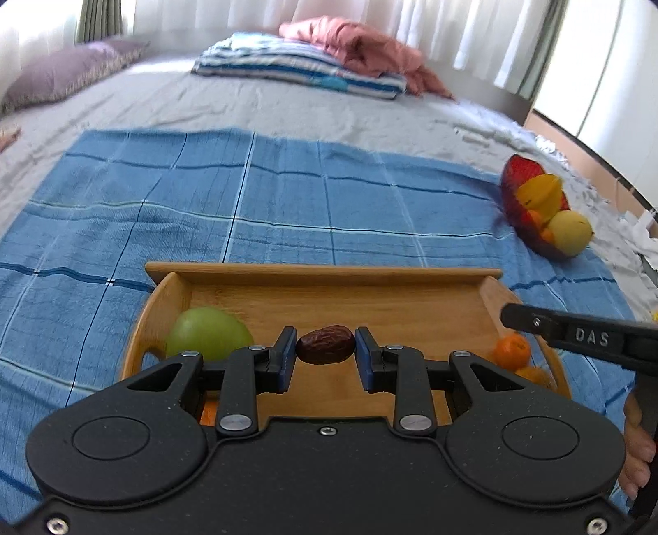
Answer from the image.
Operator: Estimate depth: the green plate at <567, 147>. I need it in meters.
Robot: Can't see any green plate
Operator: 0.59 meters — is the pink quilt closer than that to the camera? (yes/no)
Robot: No
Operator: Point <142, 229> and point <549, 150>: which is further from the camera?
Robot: Point <549, 150>
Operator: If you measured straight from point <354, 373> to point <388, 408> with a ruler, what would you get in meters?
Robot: 0.038 meters
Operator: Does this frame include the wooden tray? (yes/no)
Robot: Yes
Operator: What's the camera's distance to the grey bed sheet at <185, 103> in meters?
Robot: 0.603 meters
